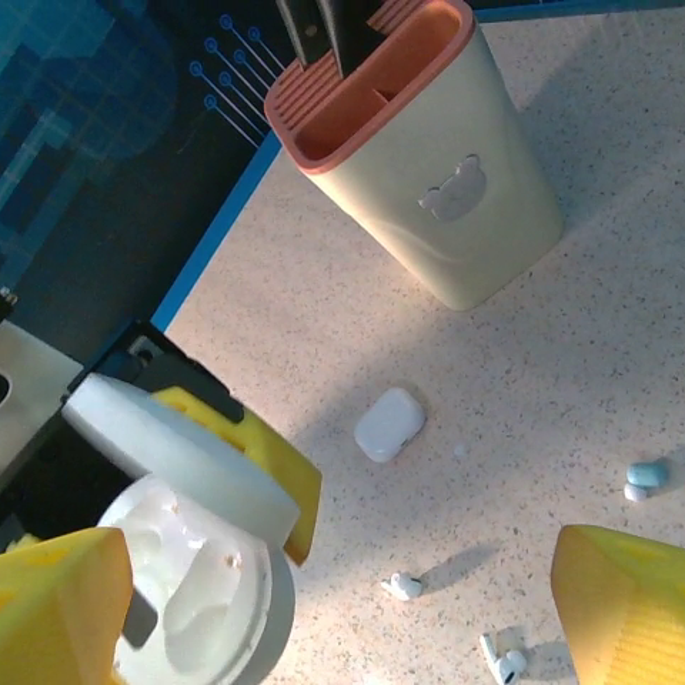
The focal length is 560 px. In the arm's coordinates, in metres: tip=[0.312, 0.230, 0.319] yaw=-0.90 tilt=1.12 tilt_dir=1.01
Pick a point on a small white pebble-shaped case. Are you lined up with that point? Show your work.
Small white pebble-shaped case: pixel (388, 424)
Where the gripper would land, going straight down: (651, 647)
Gap right in the picture: about -0.146 m
Gap up in the picture: about 0.165 m
Picture right, in the arm's axes = (cos(yaw), sin(yaw)) = (cos(-0.90), sin(-0.90)) = (0.622, -0.783)
Picture up, in the arm's axes = (-sin(yaw), cos(yaw)) = (0.783, 0.622)
Move = gap right * picture right + gap up * picture up = -0.146 * (0.622, -0.783) + 0.165 * (0.783, 0.622) = (0.038, 0.217) m
Goal = tip + move = (0.312, 0.230) + (0.038, 0.217) = (0.350, 0.447) m
Length of the move = sqrt(0.038^2 + 0.217^2) = 0.220 m
Lined up (within 0.02 m)? 0.220 >= 0.02, so no
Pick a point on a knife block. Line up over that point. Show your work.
Knife block: pixel (431, 184)
Where the gripper would land, going straight down: (651, 647)
Gap right in the picture: about -0.036 m
Gap up in the picture: about 0.260 m
Picture right, in the arm's axes = (cos(yaw), sin(yaw)) = (cos(-0.90), sin(-0.90)) = (0.622, -0.783)
Picture up, in the arm's axes = (-sin(yaw), cos(yaw)) = (0.783, 0.622)
Move = gap right * picture right + gap up * picture up = -0.036 * (0.622, -0.783) + 0.260 * (0.783, 0.622) = (0.181, 0.190) m
Goal = tip + move = (0.312, 0.230) + (0.181, 0.190) = (0.493, 0.420) m
Length of the move = sqrt(0.181^2 + 0.190^2) = 0.262 m
Lined up before the move (within 0.02 m)? 0.262 >= 0.02, so no
